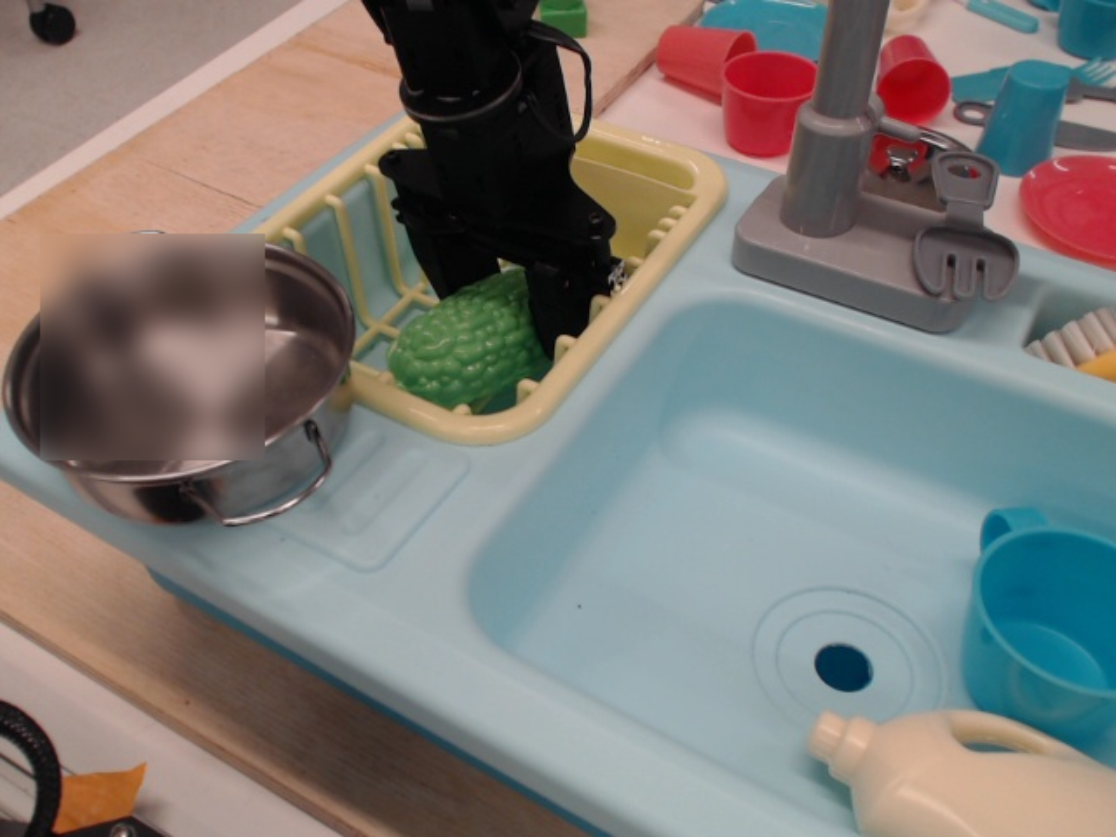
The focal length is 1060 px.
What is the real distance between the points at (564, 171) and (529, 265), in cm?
3.5
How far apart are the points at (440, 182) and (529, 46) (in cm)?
5.5
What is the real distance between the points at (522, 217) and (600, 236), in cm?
3.0
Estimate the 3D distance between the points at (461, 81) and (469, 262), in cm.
10.4
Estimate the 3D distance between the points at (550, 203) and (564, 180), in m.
0.012
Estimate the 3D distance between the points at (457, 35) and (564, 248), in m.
0.082
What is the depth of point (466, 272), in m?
0.420
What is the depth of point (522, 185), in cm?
36.4
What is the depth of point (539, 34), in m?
0.351
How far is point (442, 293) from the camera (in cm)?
41.9
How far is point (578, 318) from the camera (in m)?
0.408
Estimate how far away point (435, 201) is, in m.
0.393
